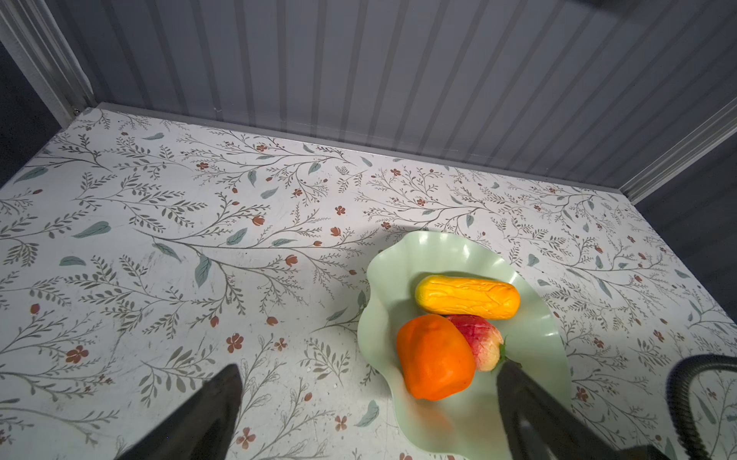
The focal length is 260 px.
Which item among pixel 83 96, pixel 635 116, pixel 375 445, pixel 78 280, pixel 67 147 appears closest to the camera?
pixel 375 445

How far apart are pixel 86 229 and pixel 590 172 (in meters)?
0.948

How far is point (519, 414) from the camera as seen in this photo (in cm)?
8.1

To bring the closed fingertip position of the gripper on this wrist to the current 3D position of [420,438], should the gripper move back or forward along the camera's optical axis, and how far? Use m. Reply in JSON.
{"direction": "forward", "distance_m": 0.113}

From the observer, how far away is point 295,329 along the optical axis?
0.935ft

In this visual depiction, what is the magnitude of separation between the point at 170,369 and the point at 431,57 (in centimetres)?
51.5

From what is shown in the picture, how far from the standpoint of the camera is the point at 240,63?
1.357 feet

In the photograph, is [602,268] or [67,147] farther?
[602,268]

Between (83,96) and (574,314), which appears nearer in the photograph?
(574,314)

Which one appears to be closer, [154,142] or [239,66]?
[154,142]

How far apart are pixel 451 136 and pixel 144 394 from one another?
579 millimetres

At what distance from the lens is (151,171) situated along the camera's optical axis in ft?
1.174

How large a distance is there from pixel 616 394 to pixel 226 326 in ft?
1.575

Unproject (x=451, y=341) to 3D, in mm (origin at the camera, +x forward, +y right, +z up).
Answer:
(244, 77, -99)

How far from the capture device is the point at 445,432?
0.220 metres

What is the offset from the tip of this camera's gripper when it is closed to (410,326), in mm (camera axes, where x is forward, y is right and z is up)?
(169, 42, -41)

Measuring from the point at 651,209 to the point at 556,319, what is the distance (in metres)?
0.543

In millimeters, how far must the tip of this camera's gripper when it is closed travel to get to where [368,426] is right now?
201

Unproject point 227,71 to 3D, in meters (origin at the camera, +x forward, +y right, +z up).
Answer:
(0.421, -0.232, 0.242)

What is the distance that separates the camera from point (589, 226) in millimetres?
526

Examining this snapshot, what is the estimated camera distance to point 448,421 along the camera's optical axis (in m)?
0.242

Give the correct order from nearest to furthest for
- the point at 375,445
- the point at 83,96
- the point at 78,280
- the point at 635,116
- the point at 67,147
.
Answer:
the point at 375,445 → the point at 78,280 → the point at 67,147 → the point at 83,96 → the point at 635,116

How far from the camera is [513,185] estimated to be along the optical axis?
54.9cm

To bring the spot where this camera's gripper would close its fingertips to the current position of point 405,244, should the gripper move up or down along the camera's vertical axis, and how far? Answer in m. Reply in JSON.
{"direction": "up", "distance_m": 0.035}

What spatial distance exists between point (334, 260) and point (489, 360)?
0.683ft

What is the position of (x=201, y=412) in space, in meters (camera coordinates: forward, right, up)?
(0.072, -0.047, -0.048)

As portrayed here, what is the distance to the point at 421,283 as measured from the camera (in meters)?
0.310
